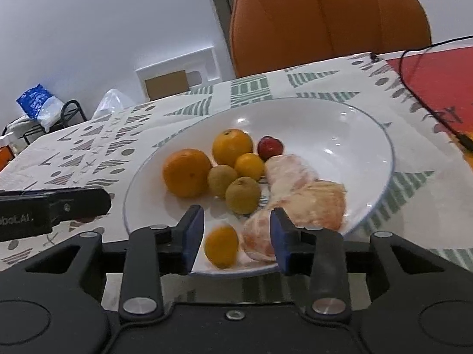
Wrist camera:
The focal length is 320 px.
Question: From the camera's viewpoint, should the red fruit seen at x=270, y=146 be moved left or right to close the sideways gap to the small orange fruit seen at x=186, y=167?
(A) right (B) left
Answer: (B)

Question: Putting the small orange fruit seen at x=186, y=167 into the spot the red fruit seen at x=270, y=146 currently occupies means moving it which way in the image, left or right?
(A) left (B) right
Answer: (B)

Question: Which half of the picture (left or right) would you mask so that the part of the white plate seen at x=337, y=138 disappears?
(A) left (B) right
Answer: (B)

